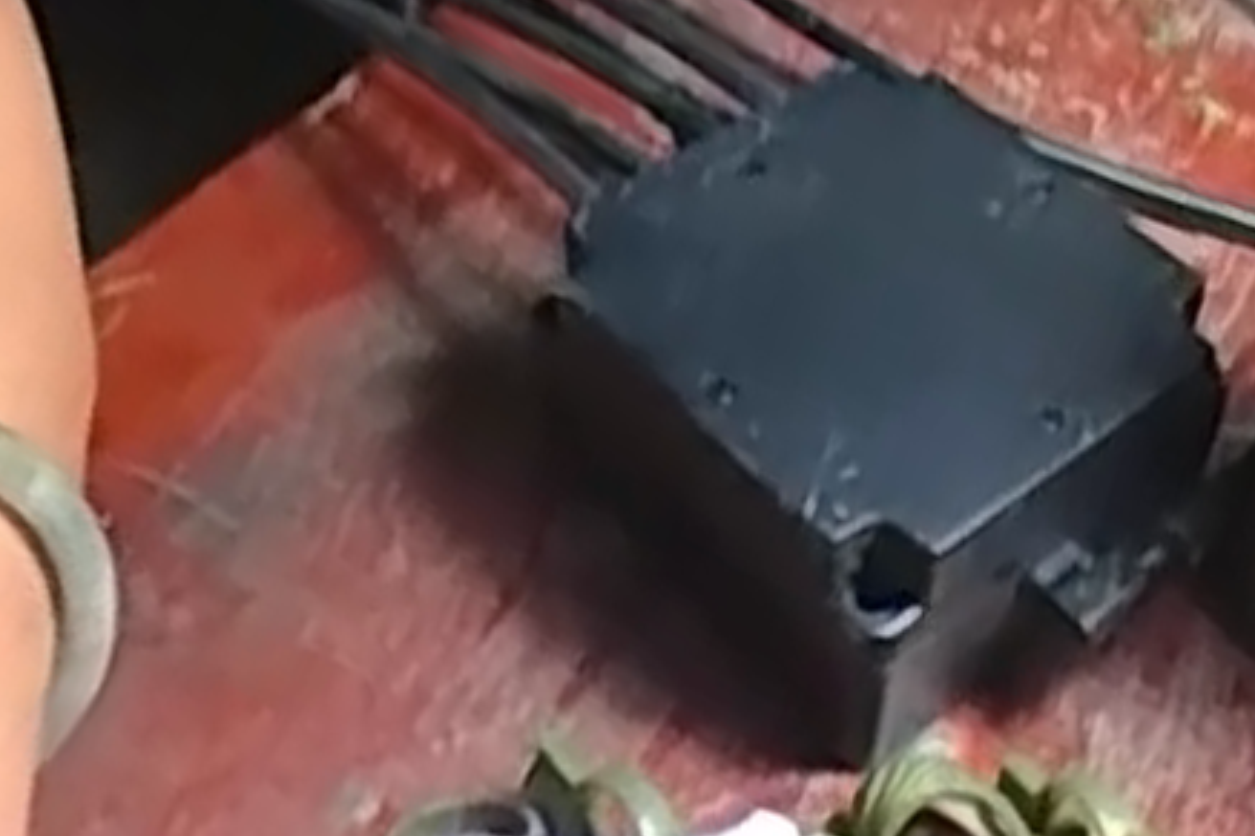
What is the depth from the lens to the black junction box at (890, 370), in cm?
33.4
